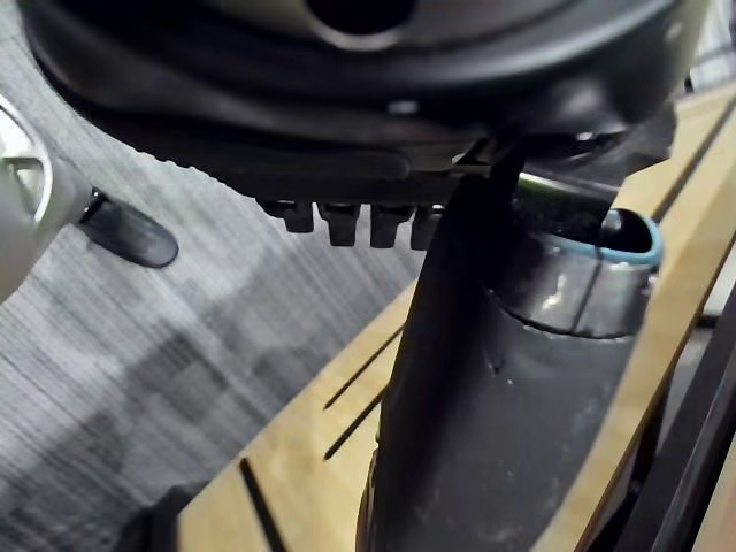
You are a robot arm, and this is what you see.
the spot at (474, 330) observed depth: 54 mm.
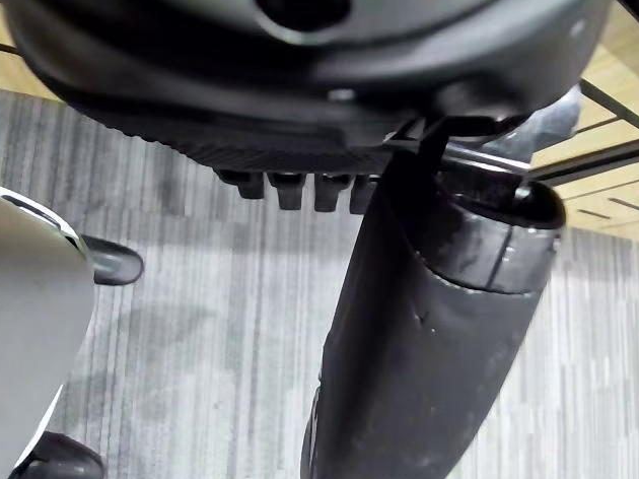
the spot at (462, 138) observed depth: 53 mm.
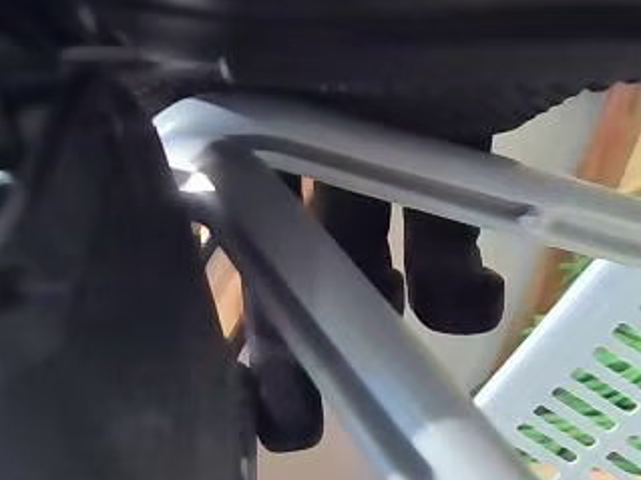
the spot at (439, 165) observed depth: 88 mm.
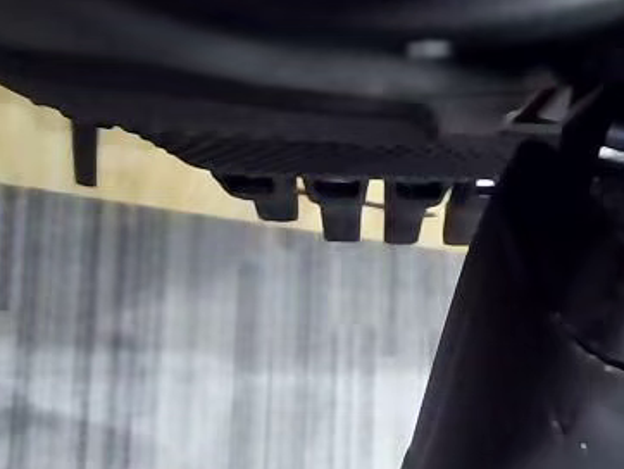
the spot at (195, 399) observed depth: 604 mm.
